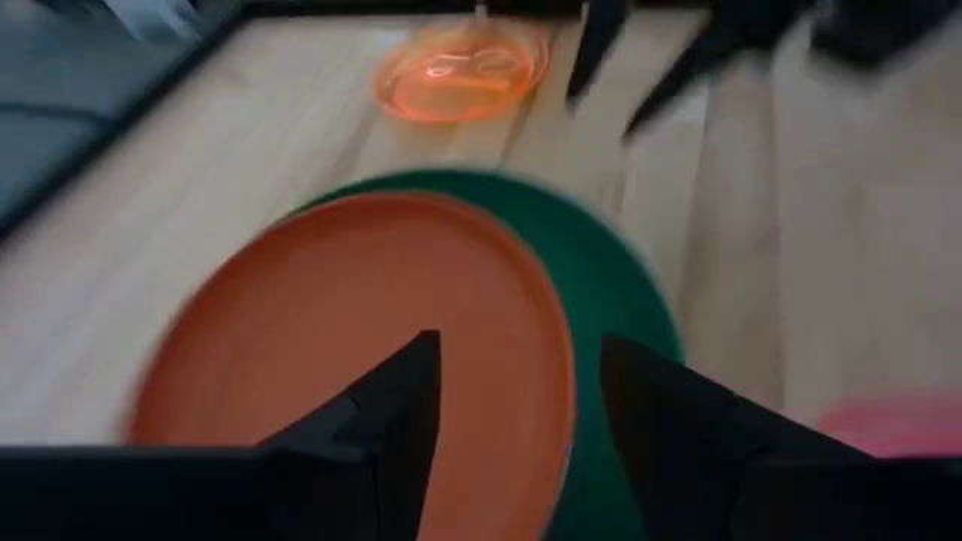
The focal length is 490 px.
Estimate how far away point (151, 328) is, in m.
0.316
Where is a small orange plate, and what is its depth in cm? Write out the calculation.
Pixel: (472, 62)
Edge pixels: (374, 85), (547, 56)
Size in pixels = sqrt((547 - 374)^2 + (85 - 56)^2) = 175 px
True size ≈ 15.7 cm
Depth = focal length * true size / size in pixels = 490 * 15.7 / 175 = 44.0 cm
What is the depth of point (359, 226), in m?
0.240
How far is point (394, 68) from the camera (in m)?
0.453
